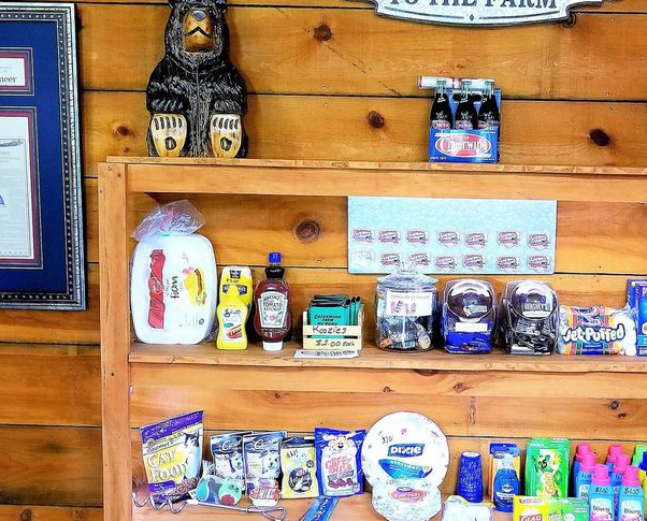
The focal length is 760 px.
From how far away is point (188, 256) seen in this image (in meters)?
1.92

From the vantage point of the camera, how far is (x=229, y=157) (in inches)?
72.7

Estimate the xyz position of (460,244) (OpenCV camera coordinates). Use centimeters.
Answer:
(36, -4, 198)

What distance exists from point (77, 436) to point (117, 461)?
1.22ft

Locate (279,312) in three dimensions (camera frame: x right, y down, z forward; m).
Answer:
(-0.10, 0.13, 1.86)

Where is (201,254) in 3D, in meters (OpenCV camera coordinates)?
(-0.31, -0.02, 1.94)

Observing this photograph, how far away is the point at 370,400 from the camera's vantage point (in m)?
2.06

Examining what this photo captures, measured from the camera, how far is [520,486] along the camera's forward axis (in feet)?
6.55

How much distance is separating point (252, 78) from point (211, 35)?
0.17 meters

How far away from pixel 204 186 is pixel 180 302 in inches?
12.8

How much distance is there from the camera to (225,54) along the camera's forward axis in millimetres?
1919

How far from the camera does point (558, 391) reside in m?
1.74

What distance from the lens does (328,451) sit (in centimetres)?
197

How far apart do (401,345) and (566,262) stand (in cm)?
52

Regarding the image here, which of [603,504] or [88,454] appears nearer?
[603,504]

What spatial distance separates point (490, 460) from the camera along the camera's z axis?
203 cm

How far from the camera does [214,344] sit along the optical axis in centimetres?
192

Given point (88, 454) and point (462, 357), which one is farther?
point (88, 454)

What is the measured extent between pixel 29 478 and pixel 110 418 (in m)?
0.54

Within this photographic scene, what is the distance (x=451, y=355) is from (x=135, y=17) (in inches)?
46.5
